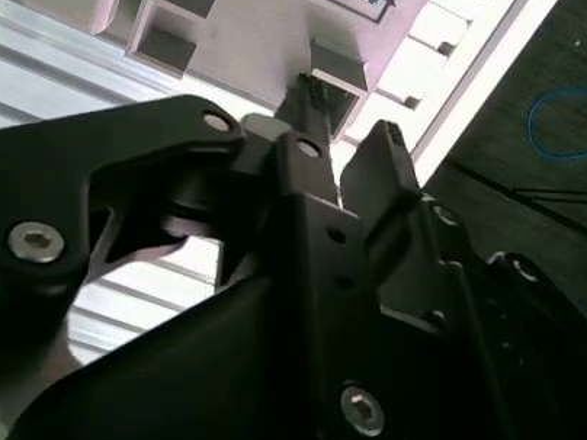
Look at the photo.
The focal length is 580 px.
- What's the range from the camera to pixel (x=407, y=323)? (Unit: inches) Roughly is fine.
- It's roughly 4 in from the lens.
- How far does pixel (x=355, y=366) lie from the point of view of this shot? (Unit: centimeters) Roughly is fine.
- Depth: 7 cm.
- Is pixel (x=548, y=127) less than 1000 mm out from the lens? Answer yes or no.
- no
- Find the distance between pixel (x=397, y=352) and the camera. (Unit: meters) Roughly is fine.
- It's about 0.09 m away.
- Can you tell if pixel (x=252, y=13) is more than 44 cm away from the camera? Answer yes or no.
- no
